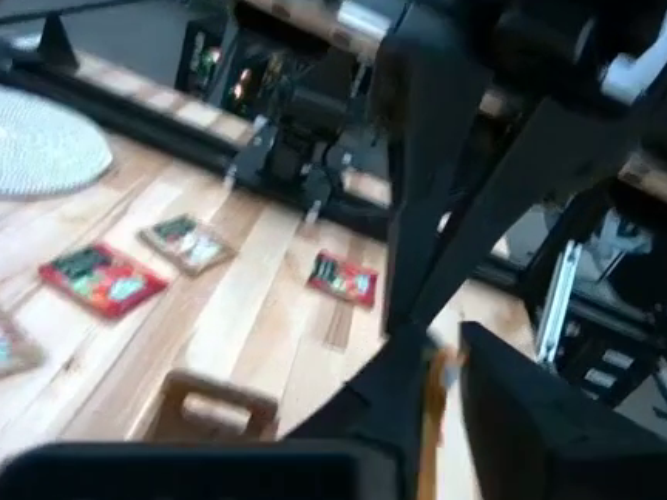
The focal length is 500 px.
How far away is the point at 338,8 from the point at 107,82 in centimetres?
67.0

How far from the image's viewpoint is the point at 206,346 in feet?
1.37

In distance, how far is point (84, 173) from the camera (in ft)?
1.77

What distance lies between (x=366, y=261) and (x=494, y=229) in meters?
0.47

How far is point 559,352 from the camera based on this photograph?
0.69m

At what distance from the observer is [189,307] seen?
446mm

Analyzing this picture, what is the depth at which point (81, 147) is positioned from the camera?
0.57m

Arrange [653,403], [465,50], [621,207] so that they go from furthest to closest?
1. [653,403]
2. [621,207]
3. [465,50]

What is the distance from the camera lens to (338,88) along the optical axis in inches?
21.78

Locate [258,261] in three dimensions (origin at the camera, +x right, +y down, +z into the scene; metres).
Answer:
(-0.075, 0.012, 0.532)

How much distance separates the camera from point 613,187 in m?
0.17

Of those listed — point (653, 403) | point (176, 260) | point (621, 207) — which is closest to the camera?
point (621, 207)

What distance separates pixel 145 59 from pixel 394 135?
9.206 ft

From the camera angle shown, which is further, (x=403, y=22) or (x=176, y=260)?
(x=176, y=260)

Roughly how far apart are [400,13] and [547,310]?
0.54 m

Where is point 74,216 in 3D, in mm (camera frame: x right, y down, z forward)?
(-234, -30, 491)

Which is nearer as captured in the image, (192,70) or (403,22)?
(403,22)

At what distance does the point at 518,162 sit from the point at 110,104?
642 mm

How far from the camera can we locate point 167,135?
65.2 centimetres

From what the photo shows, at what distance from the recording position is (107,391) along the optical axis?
358 mm

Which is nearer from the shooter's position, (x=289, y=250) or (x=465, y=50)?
(x=465, y=50)

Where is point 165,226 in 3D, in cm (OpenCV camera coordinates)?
(-16.4, -2.4, 52.2)

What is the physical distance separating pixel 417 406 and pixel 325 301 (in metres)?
0.45
